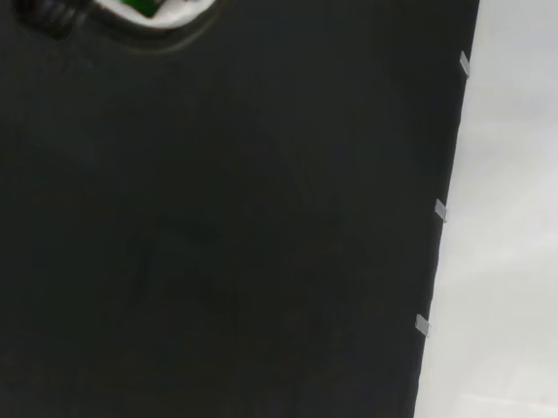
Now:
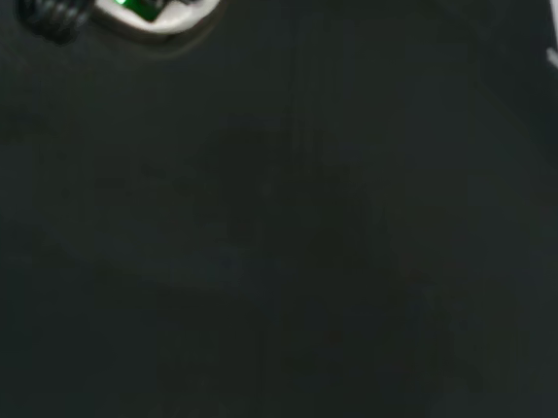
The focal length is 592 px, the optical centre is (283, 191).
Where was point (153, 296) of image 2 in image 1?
[65, 179]
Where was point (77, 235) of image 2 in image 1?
[4, 97]
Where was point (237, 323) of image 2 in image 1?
[137, 225]
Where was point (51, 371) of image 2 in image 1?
out of view
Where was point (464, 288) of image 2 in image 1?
[333, 244]
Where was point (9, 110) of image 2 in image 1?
out of view
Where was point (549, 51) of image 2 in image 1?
[462, 53]
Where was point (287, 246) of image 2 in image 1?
[199, 166]
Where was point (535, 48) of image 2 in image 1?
[452, 47]
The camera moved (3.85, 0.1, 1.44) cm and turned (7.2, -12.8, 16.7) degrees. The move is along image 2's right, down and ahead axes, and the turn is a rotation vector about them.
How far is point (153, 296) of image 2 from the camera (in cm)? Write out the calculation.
Same point in image 1: (65, 179)
Lens distortion: small
Corrected for the turn = (65, 179) rotated by (-7.2, 12.8, -16.7) degrees = (219, 294)
Disparity in x = 219 − 153 = 66 px
Pixels from centre = 219 − 283 = -64 px
Depth = (focal length × move right − pixels from centre × move ahead) / disparity = (592 × 3.85 − (-64) × 1.44) / 66 = (2279.2 − (-92.16)) / 66 = 2371.36 / 66 = 35.9 cm
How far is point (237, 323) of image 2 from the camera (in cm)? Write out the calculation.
Same point in image 1: (137, 225)
Lens distortion: small
Corrected for the turn = (137, 225) rotated by (-7.2, 12.8, -16.7) degrees = (295, 319)
Disparity in x = 295 − 237 = 58 px
Pixels from centre = 295 − 283 = 12 px
Depth = (focal length × move right − pixels from centre × move ahead) / disparity = (592 × 3.85 − 12 × 1.44) / 58 = (2279.2 − 17.28) / 58 = 2261.92 / 58 = 39.0 cm
